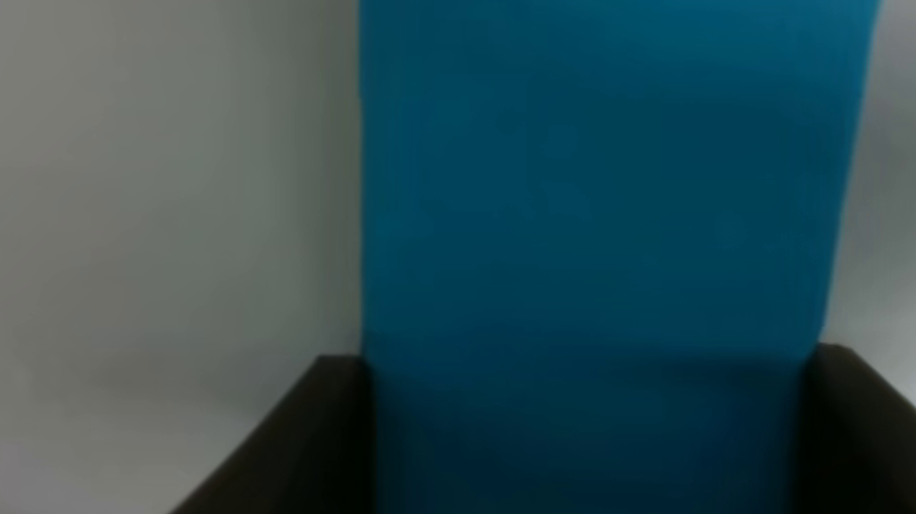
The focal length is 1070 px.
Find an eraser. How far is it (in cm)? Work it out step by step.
Pixel: (602, 200)
Edges: (363, 224), (840, 224)
Span in pixels = 840 − 363 = 477 px
Real span ≈ 4.8 cm
Distance = focal length × real span ÷ span in pixels = 1070 × 4.8 ÷ 477 = 10.8 cm
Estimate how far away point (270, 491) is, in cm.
8.8
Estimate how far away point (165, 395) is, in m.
0.133
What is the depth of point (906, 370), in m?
0.130
